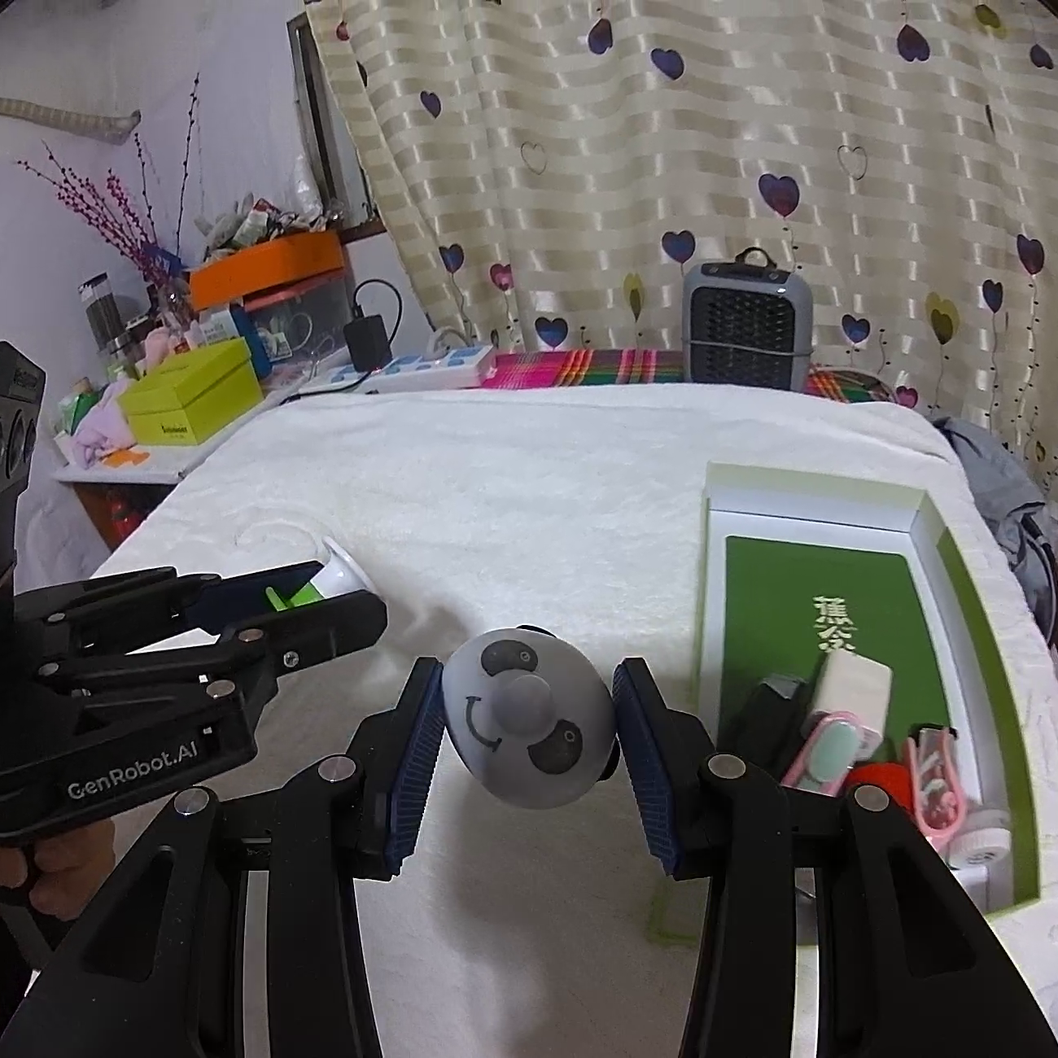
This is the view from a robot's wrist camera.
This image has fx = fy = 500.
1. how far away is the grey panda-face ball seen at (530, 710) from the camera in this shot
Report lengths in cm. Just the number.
10.0
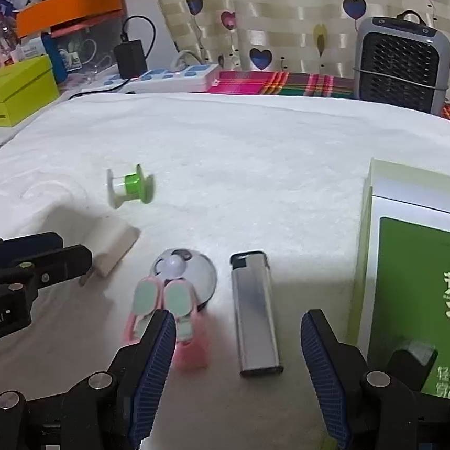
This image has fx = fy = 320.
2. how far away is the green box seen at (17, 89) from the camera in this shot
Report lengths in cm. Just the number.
50.4
